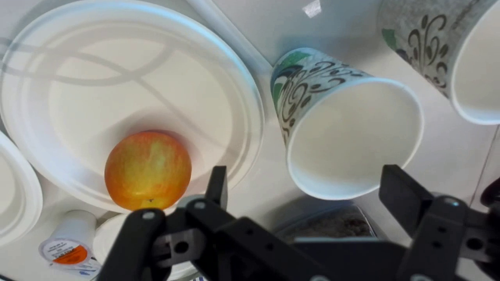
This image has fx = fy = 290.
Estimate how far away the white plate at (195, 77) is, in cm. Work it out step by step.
Actual span ≈ 21.7 cm
Edges: (7, 131), (247, 69)
Span in the image = sqrt((247 - 7)^2 + (131 - 69)^2) = 248 px
Distance from the camera = focal length * actual span / span in the image = 290 * 21.7 / 248 = 25.4 cm
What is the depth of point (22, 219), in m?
0.310
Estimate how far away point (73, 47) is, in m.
0.224
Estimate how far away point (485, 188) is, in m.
0.392
